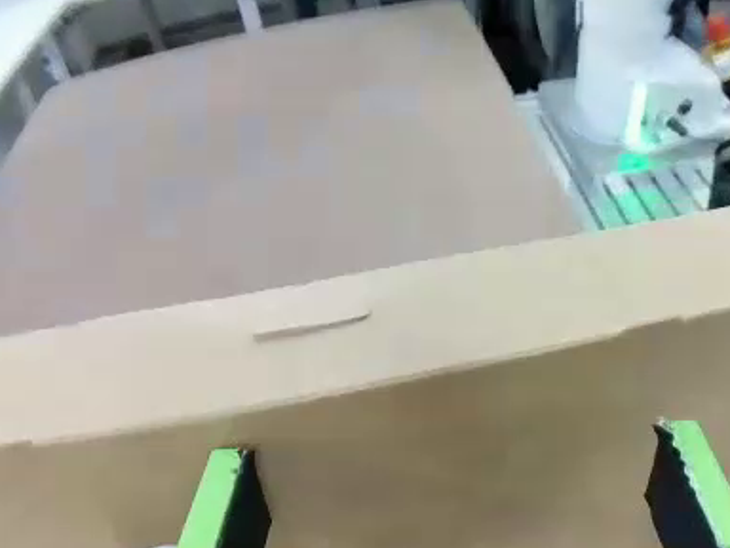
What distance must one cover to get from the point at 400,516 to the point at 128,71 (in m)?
0.878

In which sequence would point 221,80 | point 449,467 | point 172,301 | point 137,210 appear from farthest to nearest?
1. point 221,80
2. point 137,210
3. point 172,301
4. point 449,467

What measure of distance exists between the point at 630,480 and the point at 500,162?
47.0 cm

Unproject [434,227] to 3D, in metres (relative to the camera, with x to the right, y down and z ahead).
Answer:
(0.054, -0.036, 0.535)

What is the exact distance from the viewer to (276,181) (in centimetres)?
61.8

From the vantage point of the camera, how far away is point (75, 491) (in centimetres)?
14.0

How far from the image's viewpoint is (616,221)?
0.718 metres

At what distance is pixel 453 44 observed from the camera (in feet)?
2.542

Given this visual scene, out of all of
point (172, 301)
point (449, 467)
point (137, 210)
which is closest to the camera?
point (449, 467)

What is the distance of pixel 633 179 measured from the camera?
759 millimetres

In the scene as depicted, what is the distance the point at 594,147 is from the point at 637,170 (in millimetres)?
62

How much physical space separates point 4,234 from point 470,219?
46.2 cm

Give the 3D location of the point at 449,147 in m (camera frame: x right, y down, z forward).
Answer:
(0.076, -0.115, 0.615)

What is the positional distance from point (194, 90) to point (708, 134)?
0.631m

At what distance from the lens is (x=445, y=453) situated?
0.138m

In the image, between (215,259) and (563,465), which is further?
(215,259)

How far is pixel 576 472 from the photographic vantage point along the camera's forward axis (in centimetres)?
13.9

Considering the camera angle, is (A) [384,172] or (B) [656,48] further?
(B) [656,48]

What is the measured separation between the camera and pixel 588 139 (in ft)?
2.638

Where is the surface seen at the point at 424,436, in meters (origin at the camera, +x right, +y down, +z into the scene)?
(0.012, 0.033, 0.137)

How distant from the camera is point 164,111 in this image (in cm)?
76.7

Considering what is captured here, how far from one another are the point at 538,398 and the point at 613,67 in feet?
2.343

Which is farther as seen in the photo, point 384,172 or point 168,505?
point 384,172
